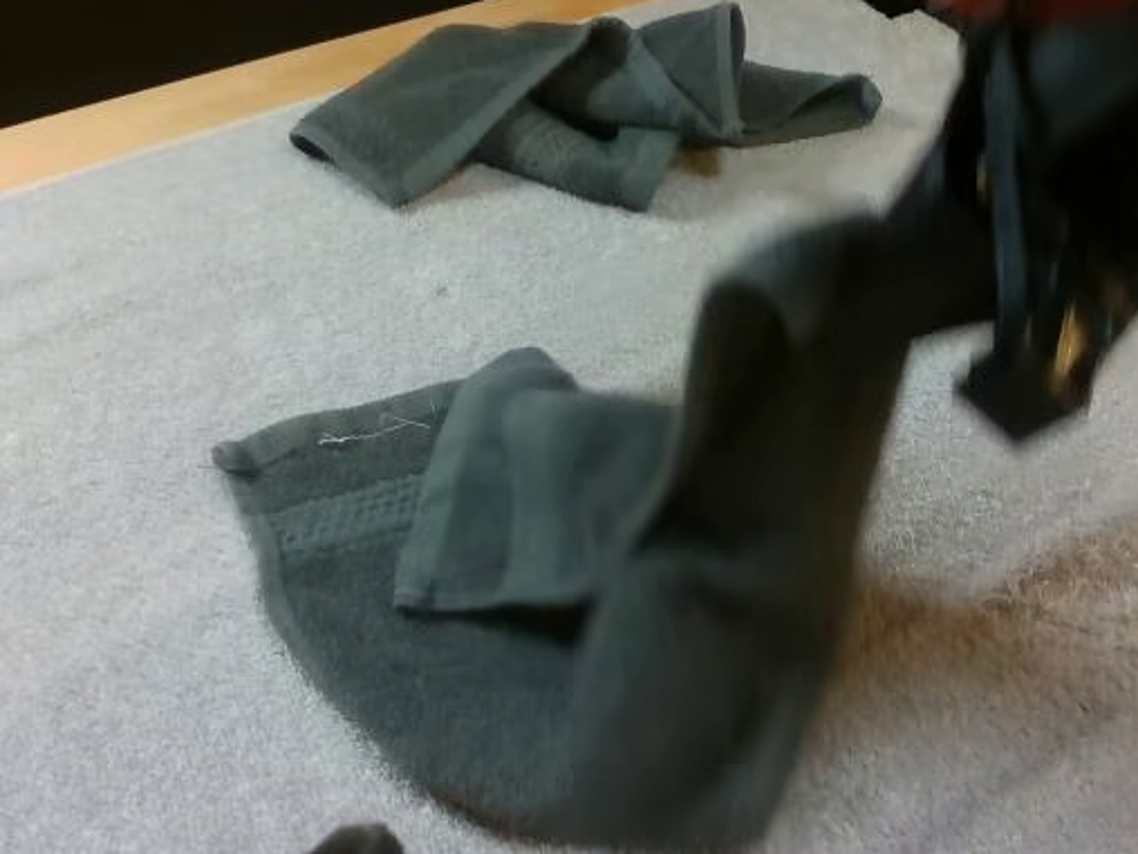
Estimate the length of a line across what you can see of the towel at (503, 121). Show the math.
True size: about 28.9 cm
Edges: (292, 139), (877, 90)
Size in pixels = sqrt((877 - 292)^2 + (139 - 90)^2) = 587 px
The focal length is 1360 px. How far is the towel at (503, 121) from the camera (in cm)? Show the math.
Distance = focal length * true size / size in pixels = 1360 * 28.9 / 587 = 67.0 cm
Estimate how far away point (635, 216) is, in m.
0.640
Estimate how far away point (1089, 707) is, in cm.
47.4
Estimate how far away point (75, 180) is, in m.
0.607
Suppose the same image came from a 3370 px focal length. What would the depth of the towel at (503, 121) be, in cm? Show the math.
Distance = focal length * true size / size in pixels = 3370 * 28.9 / 587 = 165.9 cm
